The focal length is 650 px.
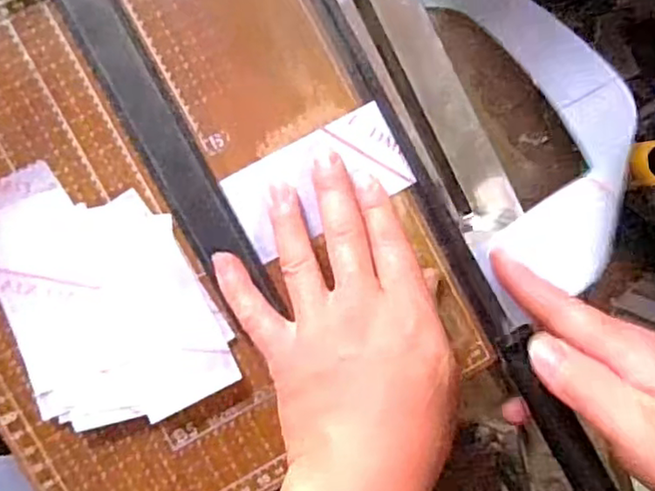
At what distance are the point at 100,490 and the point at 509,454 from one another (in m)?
0.283

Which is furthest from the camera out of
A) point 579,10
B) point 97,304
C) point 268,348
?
point 579,10

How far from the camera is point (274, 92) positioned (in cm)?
35.5

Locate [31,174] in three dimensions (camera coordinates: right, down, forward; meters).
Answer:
(-0.148, -0.036, 0.342)

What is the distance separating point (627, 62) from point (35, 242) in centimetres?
48.2

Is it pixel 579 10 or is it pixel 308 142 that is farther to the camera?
pixel 579 10

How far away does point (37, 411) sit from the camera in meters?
0.358

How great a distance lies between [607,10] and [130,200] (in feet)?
1.342

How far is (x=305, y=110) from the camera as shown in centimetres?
35.6

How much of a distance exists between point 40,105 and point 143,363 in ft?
0.472

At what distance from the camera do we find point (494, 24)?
0.495 meters

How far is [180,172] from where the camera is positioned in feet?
1.144

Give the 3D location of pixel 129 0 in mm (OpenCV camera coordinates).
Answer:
(-103, -129, 346)

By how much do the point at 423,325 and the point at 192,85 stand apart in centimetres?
17.7

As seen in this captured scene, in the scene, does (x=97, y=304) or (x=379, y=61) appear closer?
(x=97, y=304)

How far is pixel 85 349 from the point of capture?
0.357m

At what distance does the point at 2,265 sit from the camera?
13.82 inches

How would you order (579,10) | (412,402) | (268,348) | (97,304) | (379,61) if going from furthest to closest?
(579,10)
(379,61)
(97,304)
(268,348)
(412,402)

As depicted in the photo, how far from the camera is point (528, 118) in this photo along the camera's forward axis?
55.1cm

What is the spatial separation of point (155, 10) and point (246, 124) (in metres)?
0.076

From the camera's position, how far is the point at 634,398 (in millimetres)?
272

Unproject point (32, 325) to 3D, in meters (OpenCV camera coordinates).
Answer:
(-0.151, 0.041, 0.356)

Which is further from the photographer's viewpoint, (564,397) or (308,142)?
(308,142)
